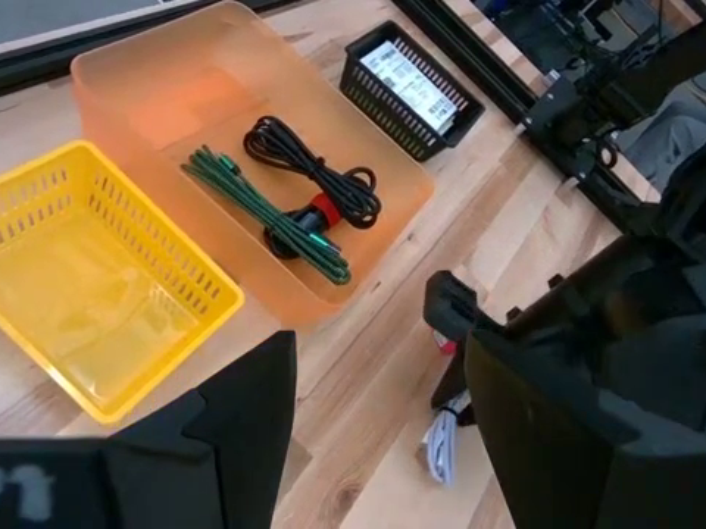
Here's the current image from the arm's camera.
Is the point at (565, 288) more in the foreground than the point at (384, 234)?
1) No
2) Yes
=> 2
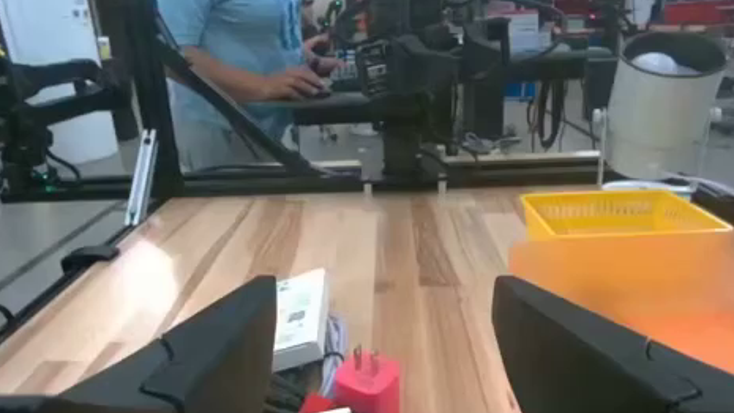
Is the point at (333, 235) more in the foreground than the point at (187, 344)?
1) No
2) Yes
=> 1
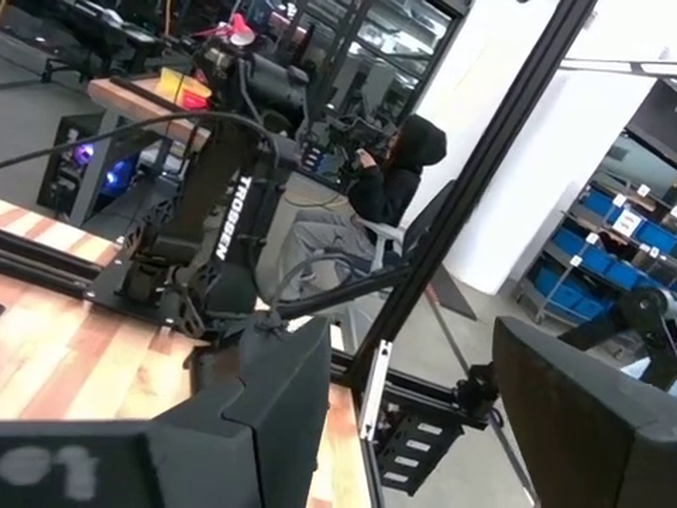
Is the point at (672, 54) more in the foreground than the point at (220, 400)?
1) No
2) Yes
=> 1
